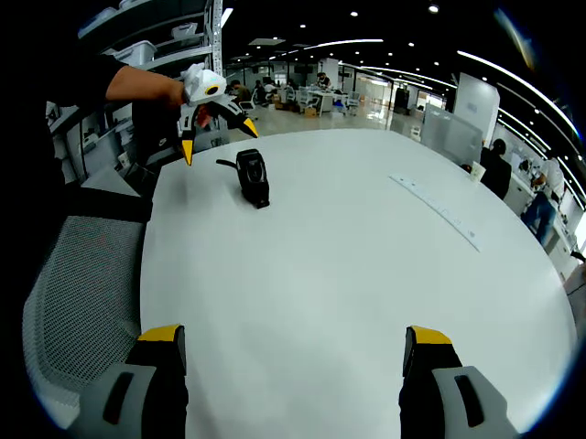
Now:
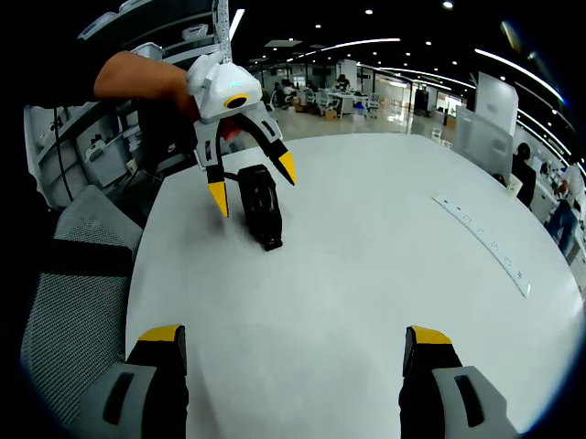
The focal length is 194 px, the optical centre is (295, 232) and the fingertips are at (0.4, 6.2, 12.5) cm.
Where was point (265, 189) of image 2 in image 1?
[257, 165]
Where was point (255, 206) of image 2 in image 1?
[250, 176]
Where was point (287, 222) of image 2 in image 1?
[272, 192]
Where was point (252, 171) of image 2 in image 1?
[246, 153]
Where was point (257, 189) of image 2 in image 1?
[253, 163]
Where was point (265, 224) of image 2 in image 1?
[257, 190]
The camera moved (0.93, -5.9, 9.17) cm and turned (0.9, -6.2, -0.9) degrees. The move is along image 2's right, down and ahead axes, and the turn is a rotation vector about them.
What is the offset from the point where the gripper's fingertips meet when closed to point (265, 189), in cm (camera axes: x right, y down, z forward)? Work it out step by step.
Match in image 1: (257, 165)
Lens distortion: too large to triangulate
Depth ≈ 22.9 cm
Right of the camera ≈ -3.7 cm
Down from the camera ≈ -5.2 cm
Offset = (right, down, depth) - fingertips = (-3.7, -5.2, 22.9) - (0.4, 6.2, 12.5) = (-4.1, -11.4, 10.4) cm
Between the fingers? no
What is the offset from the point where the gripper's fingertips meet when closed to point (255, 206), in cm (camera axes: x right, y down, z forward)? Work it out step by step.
Match in image 1: (250, 176)
Lens distortion: too large to triangulate
Depth ≈ 23.4 cm
Right of the camera ≈ -5.0 cm
Down from the camera ≈ -3.3 cm
Offset = (right, down, depth) - fingertips = (-5.0, -3.3, 23.4) - (0.4, 6.2, 12.5) = (-5.4, -9.5, 10.9) cm
Between the fingers? no
